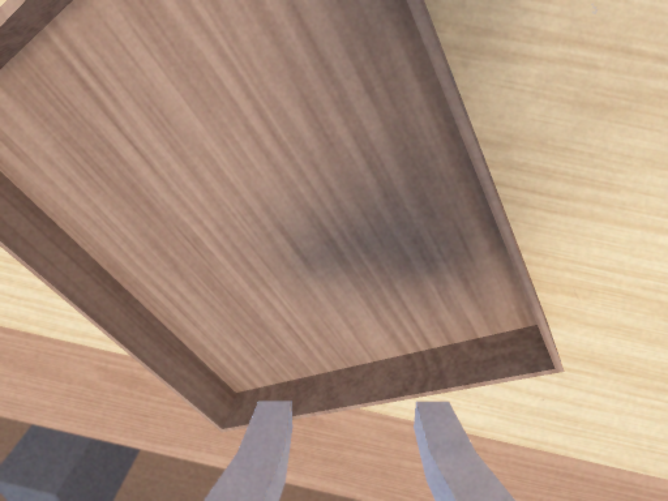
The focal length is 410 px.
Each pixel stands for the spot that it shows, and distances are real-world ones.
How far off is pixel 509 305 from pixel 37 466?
1537 millimetres

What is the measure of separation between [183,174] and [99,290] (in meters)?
0.08

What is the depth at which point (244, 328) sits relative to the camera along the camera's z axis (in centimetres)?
22.3

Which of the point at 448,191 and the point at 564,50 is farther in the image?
the point at 448,191

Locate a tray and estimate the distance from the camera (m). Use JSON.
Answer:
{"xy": [262, 200], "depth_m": 0.170}

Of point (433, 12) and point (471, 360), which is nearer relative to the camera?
point (433, 12)

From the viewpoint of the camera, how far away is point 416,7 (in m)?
0.10

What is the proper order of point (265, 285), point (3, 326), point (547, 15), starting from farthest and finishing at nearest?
1. point (3, 326)
2. point (265, 285)
3. point (547, 15)

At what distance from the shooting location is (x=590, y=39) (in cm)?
12.1

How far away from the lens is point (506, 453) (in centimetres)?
26.5

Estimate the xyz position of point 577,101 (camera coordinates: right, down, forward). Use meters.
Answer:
(0.078, -0.048, 0.132)

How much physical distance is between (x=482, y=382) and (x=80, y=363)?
258 mm

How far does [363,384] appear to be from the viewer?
21.5 centimetres

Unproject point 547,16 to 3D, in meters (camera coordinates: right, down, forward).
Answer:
(0.062, -0.068, 0.119)

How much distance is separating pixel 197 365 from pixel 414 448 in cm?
15.5

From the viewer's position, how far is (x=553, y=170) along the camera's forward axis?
147mm

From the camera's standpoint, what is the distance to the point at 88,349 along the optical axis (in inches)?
10.49

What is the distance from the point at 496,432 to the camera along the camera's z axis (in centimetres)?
25.1
